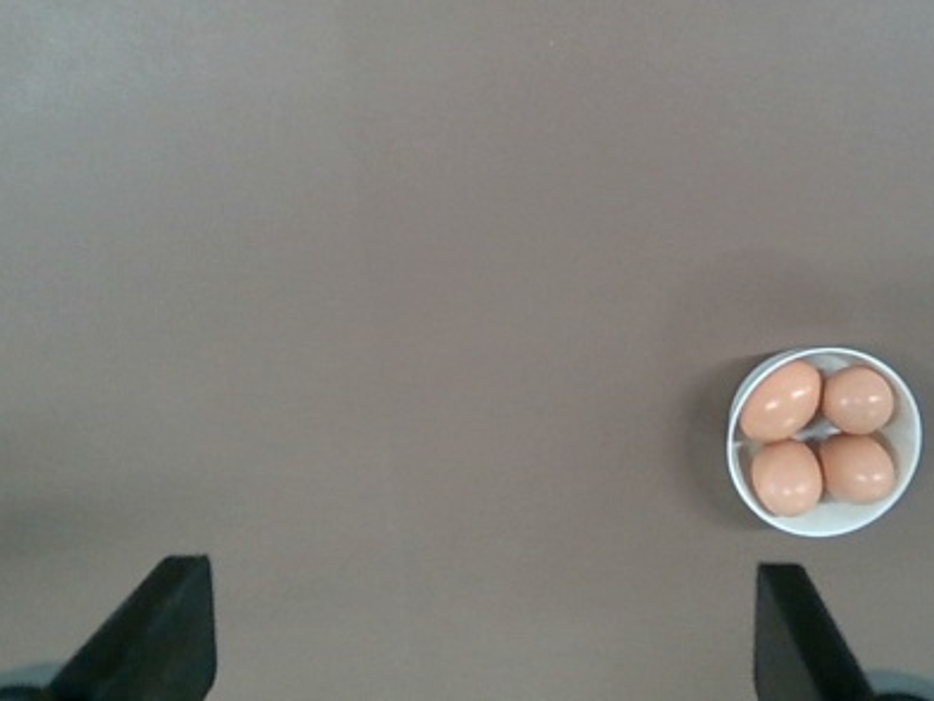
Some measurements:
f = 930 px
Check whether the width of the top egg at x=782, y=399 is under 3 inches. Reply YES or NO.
YES

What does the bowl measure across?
4.6 inches

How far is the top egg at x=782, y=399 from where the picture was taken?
21.7 inches

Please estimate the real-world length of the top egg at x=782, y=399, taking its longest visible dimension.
2.3 inches

